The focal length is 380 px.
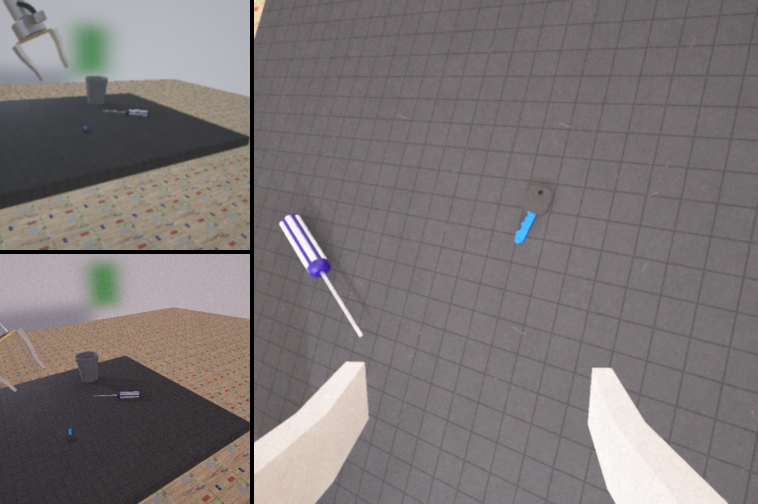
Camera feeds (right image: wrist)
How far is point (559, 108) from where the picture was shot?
0.994 ft

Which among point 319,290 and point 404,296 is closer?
point 404,296

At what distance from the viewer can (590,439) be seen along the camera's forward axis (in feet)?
0.85

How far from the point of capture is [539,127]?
12.10 inches

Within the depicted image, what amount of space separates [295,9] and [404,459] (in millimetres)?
517

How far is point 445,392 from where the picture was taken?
30.5 centimetres

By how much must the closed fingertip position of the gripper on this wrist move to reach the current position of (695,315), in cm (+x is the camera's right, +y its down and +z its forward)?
(13.3, -1.1, 10.7)

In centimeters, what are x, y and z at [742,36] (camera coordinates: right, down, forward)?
(16.1, -14.7, 25.8)

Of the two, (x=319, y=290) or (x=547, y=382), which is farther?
(x=319, y=290)

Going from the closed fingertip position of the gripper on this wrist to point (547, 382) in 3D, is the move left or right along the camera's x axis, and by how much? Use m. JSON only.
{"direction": "right", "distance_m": 0.041}

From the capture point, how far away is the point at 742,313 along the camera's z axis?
234mm

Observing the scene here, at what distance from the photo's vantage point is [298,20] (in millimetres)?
453

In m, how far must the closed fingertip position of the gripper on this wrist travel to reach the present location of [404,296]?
0.21

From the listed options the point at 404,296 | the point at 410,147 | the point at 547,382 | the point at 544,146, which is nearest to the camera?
the point at 547,382

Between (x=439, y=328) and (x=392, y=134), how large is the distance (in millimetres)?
194

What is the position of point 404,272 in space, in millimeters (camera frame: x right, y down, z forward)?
(-91, 18, 338)

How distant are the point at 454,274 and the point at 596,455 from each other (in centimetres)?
16.9

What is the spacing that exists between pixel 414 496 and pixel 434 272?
17.9 cm

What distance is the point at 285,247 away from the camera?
1.321 feet

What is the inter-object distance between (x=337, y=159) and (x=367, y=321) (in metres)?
0.17

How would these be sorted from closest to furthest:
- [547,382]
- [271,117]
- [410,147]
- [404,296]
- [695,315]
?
[695,315]
[547,382]
[404,296]
[410,147]
[271,117]

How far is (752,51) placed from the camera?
254 millimetres

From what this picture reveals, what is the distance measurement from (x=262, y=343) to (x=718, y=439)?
1.372 ft

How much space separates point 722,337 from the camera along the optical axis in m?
0.24

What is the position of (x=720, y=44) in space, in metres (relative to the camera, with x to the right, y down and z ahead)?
(0.149, -0.144, 0.263)
